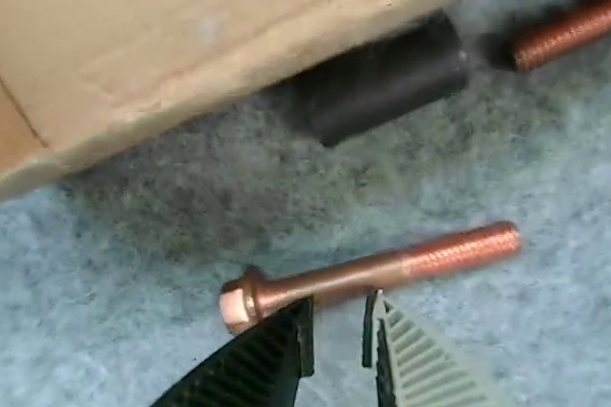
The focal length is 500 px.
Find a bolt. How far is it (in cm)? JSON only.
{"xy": [373, 273], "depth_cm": 12.8}
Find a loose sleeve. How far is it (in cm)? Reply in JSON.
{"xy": [388, 75], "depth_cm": 10.2}
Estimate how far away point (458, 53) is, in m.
0.100
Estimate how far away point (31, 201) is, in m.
0.129
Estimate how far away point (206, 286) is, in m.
0.135
